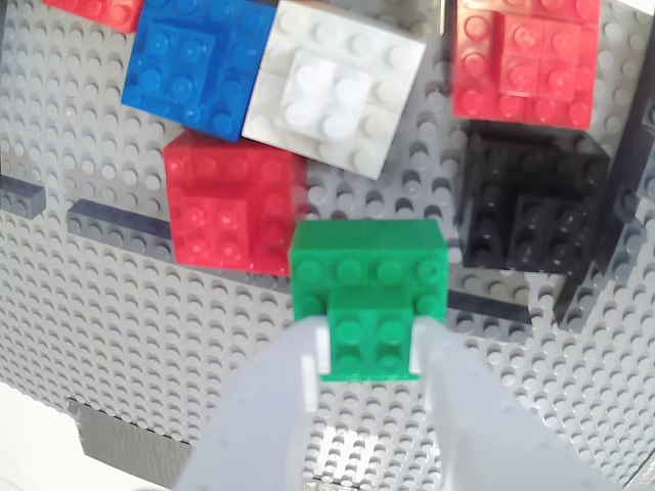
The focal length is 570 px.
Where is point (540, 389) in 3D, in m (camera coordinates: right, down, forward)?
(0.062, 0.056, 0.174)

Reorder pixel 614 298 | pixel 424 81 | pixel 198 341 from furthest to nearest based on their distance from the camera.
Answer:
pixel 198 341 → pixel 614 298 → pixel 424 81

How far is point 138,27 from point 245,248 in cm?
5.8

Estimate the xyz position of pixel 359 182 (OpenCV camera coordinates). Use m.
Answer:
(0.000, -0.011, 0.149)

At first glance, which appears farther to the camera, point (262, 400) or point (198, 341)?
point (198, 341)

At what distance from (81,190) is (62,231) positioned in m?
0.02

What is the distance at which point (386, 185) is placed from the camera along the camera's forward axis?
147 mm

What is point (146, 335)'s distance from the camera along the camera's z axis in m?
0.18

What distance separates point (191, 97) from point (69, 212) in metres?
0.07

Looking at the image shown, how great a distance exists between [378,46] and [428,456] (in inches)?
6.06

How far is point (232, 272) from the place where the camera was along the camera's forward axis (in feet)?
0.50

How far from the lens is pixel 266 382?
8.9cm

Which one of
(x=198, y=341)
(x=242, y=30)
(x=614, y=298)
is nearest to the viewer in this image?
(x=242, y=30)

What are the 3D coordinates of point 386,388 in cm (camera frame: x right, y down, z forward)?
(0.9, 5.4, 17.9)

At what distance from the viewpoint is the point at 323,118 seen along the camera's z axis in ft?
0.36

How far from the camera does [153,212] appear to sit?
0.518ft

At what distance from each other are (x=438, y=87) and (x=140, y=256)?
104 millimetres

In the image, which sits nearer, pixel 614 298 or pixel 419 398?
pixel 614 298

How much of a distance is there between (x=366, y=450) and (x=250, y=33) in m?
0.15

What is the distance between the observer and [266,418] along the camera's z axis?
7.9 cm

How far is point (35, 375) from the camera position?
0.21 meters

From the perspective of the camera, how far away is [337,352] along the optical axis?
11.0 centimetres

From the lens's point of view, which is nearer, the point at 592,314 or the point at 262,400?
the point at 262,400
